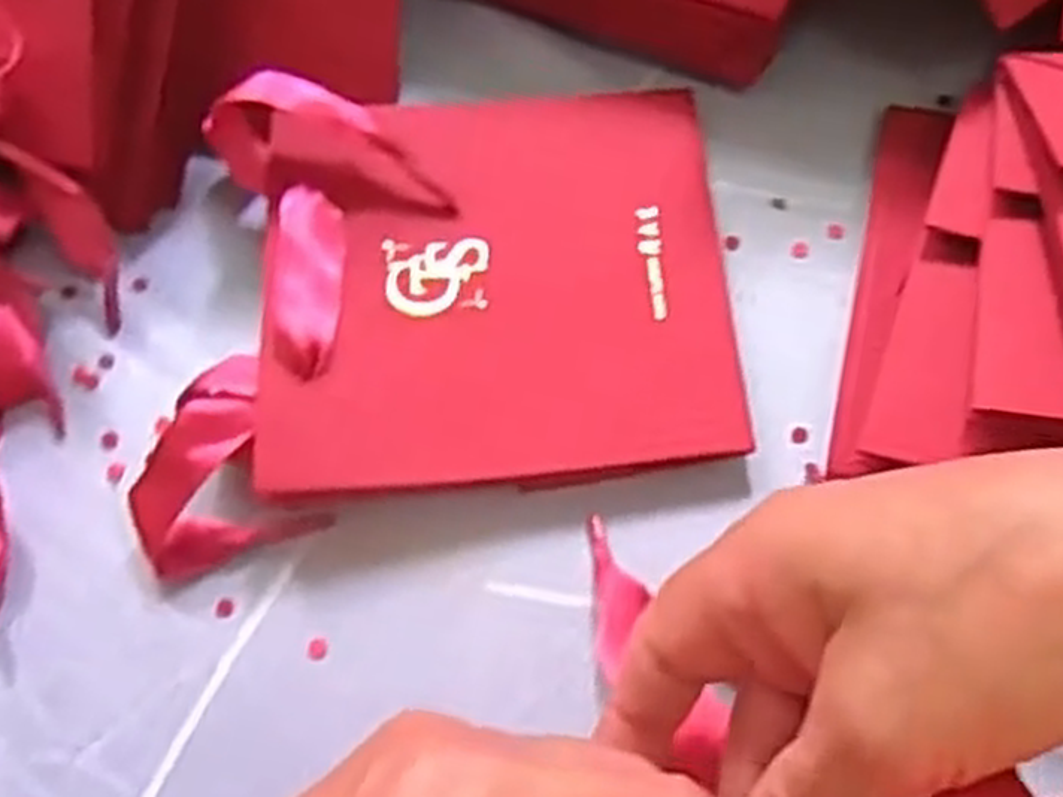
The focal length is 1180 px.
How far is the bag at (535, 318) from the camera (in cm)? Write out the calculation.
Endpoints: (260, 358), (740, 358)
Actual size ≈ 14.7 cm
Apparent size = 740 − 260 = 480 px
Distance from the camera = focal length × actual size ÷ apparent size = 1180 × 14.7 ÷ 480 = 36.1 cm
